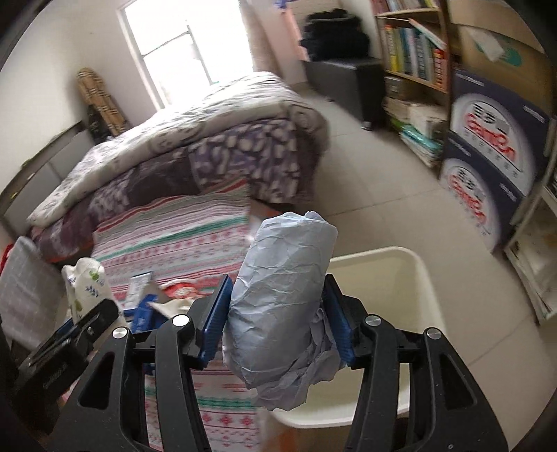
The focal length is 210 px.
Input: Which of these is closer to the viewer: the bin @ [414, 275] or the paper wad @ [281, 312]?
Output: paper wad
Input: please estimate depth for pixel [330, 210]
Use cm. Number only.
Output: 75
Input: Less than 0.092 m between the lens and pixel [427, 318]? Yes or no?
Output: No
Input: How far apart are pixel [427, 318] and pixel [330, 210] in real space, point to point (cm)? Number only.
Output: 56
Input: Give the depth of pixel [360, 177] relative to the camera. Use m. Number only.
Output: 0.83
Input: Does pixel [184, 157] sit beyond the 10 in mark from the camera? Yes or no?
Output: Yes
